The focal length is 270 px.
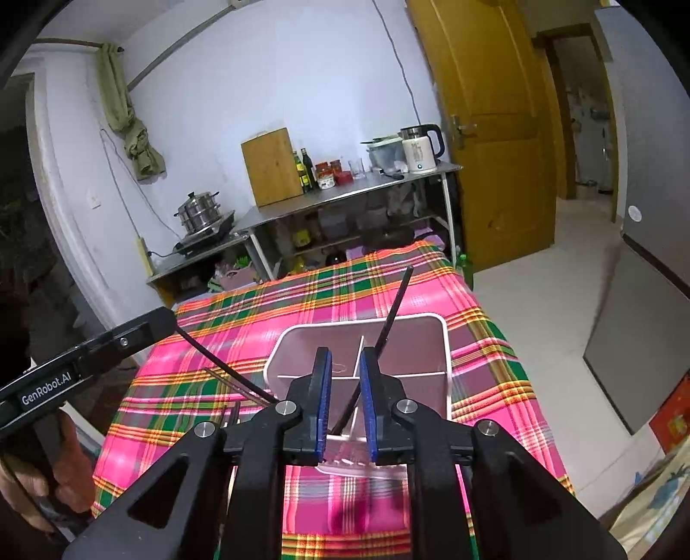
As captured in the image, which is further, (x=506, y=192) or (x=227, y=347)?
(x=506, y=192)

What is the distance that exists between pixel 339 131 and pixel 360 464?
5.321ft

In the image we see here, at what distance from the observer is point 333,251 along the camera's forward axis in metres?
1.644

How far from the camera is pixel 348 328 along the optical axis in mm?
234

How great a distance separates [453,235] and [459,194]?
238 mm

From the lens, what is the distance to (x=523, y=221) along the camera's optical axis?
139.4 centimetres

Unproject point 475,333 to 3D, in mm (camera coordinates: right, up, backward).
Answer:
(181, -61, -328)

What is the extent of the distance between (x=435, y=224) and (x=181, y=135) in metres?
1.714

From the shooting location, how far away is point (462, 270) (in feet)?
4.571

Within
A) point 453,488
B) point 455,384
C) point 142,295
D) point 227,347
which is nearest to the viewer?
point 453,488

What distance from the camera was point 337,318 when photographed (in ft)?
1.523

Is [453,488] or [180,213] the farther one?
[180,213]

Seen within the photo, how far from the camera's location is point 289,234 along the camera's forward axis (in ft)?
5.132

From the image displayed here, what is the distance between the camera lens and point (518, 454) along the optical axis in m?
0.051

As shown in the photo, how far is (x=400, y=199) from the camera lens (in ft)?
4.803

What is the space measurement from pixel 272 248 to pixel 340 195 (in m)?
0.534

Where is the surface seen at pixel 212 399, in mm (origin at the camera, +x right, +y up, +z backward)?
(-214, -181, -373)

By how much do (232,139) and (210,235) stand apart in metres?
0.672

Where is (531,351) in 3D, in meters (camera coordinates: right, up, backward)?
(0.878, -0.289, -0.985)

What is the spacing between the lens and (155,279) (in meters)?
1.258

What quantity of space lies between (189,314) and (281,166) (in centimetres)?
110.2

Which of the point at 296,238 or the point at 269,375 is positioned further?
the point at 296,238

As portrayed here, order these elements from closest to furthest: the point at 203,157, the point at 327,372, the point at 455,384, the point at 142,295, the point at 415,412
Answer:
the point at 415,412 < the point at 327,372 < the point at 455,384 < the point at 142,295 < the point at 203,157
